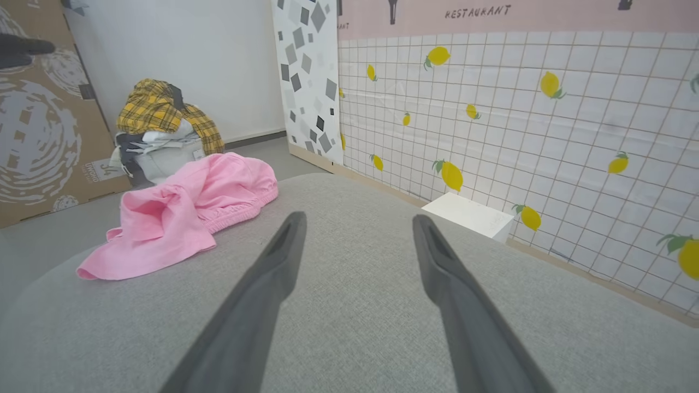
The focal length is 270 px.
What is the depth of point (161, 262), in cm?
30.9
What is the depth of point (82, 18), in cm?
114.9
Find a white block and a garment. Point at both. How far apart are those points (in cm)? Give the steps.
White block: pixel (469, 216), depth ≈ 78.0 cm
Garment: pixel (186, 210), depth ≈ 32.1 cm
Offset across the image ≈ 54.4 cm
Depth offset = 78.0 − 32.1 = 45.9 cm
Straight-line distance = √(offset across the image² + depth offset²) = √(54.4² + 45.9²) = 71.2 cm
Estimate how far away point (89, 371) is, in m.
0.210
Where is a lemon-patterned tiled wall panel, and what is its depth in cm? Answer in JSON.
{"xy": [519, 136], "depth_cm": 69.0}
